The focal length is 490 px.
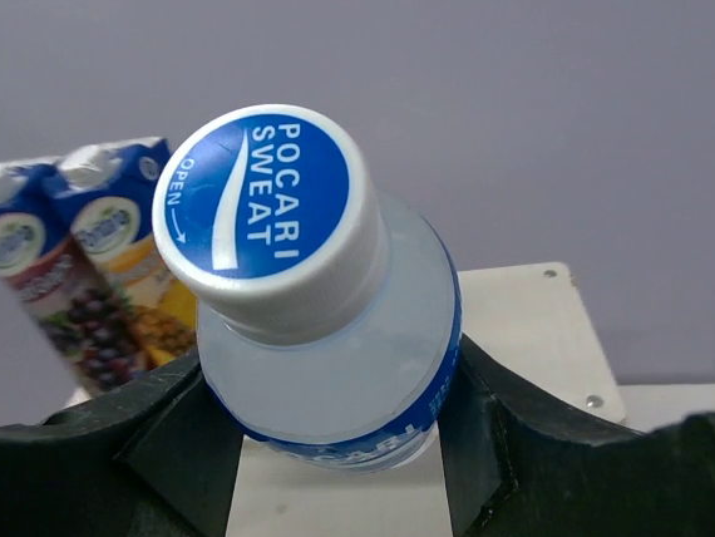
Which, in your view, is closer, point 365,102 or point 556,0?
point 556,0

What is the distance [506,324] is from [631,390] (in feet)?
1.505

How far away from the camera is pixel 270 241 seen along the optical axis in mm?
68

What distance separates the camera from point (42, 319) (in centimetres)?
38.5

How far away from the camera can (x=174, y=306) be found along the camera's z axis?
375 mm

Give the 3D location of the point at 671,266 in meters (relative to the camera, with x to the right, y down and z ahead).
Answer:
(0.420, -0.003, 0.650)

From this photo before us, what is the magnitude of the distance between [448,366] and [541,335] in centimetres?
36.9

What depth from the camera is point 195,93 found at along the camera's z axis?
57.8cm

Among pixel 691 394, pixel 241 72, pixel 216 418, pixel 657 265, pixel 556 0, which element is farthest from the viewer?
pixel 691 394

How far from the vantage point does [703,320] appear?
27.53 inches

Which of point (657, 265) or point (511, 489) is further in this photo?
point (657, 265)

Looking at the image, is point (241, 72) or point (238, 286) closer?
point (238, 286)

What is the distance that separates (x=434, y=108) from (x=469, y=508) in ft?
1.721

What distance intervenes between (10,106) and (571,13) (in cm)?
66.6

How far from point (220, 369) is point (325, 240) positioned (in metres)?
0.044

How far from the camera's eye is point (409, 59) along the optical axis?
0.529 m

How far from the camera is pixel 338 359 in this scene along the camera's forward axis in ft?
0.291

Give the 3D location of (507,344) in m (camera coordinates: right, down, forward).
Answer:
(0.132, 0.067, 0.435)

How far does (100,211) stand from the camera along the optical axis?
329mm

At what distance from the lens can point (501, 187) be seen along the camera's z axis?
0.610 m

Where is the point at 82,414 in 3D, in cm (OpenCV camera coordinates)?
(-4.2, 2.2, 7.5)

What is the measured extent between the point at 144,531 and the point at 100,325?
363 mm

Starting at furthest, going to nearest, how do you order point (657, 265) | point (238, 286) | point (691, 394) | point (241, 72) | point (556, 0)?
point (691, 394)
point (657, 265)
point (241, 72)
point (556, 0)
point (238, 286)
